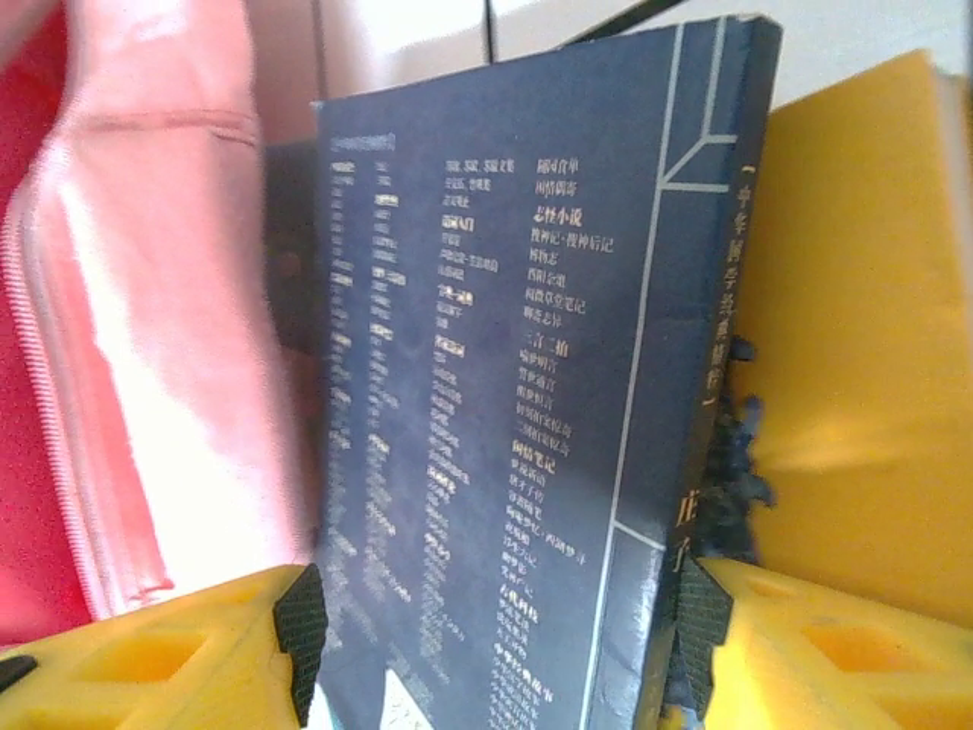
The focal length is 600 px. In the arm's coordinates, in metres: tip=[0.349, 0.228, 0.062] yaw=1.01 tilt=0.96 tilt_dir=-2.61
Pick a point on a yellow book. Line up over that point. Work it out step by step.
Yellow book: pixel (856, 307)
Where the gripper would land: (559, 571)
Offset right in the image ≈ 0.036 m
Offset up in the image ≈ 0.043 m
Image right, in the arm's axes = (cos(yaw), sin(yaw)) = (cos(1.01), sin(1.01)) = (0.532, 0.847)
Image up, in the arm's axes = (-sin(yaw), cos(yaw)) = (-0.847, 0.532)
Move = offset right * image right + offset up * image up = 0.036 * (0.532, 0.847) + 0.043 * (-0.847, 0.532) = (-0.017, 0.053) m
Goal = tip + move = (0.349, 0.228) + (-0.017, 0.053) = (0.332, 0.281) m
Distance to move = sqrt((-0.017)^2 + 0.053^2) = 0.056 m
Lined up before moving (within 0.02 m)? 0.056 >= 0.02, so no
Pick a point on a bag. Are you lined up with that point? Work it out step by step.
Bag: pixel (133, 259)
Where the gripper would land: (559, 571)
Offset right in the image ≈ -0.113 m
Offset up in the image ≈ 0.061 m
Image right, in the arm's axes = (cos(yaw), sin(yaw)) = (cos(1.01), sin(1.01)) = (0.532, 0.847)
Image up, in the arm's axes = (-sin(yaw), cos(yaw)) = (-0.847, 0.532)
Move = offset right * image right + offset up * image up = -0.113 * (0.532, 0.847) + 0.061 * (-0.847, 0.532) = (-0.112, -0.063) m
Goal = tip + move = (0.349, 0.228) + (-0.112, -0.063) = (0.237, 0.165) m
Distance to move = sqrt((-0.112)^2 + (-0.063)^2) = 0.129 m
Lined up (within 0.02 m)? 0.129 >= 0.02, so no
